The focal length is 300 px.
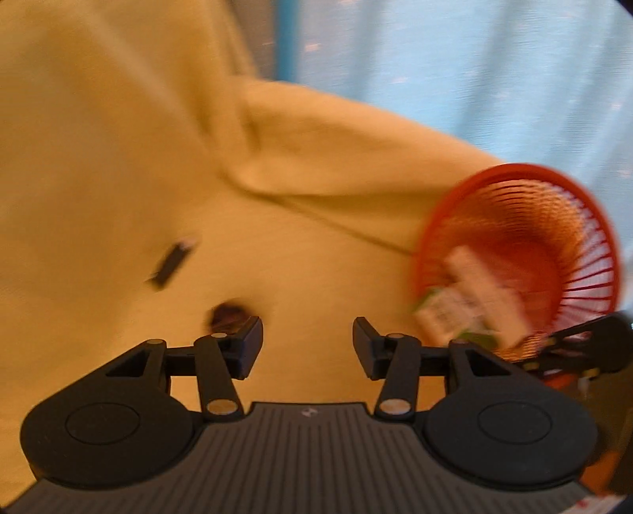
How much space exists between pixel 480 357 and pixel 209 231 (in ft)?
1.197

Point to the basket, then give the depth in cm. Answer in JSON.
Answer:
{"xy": [514, 174], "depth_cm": 20.4}

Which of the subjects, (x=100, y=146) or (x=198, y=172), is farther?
(x=198, y=172)

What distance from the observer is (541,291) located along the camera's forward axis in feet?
0.947

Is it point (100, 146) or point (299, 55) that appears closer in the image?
point (100, 146)

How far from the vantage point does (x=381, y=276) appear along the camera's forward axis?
0.372 meters

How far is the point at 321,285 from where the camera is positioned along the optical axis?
358 mm

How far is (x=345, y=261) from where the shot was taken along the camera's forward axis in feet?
1.246

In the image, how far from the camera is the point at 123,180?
0.241m

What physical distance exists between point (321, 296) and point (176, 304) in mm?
175

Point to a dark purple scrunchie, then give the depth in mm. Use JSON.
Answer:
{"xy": [227, 316], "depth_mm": 285}

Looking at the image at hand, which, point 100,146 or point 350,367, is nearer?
point 100,146

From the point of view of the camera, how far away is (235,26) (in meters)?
0.293

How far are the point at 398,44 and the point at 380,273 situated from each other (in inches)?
11.83

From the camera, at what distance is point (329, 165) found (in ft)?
1.043

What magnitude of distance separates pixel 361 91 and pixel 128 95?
29.2 centimetres

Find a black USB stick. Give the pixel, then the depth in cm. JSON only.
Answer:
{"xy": [172, 263], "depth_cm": 33.9}

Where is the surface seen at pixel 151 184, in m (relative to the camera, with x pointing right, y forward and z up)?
(-0.181, 0.283, 0.083)

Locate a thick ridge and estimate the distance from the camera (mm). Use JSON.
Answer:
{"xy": [336, 157], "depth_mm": 309}

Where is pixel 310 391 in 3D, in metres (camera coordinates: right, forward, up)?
(-0.003, 0.286, -0.139)

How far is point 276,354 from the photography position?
306 millimetres
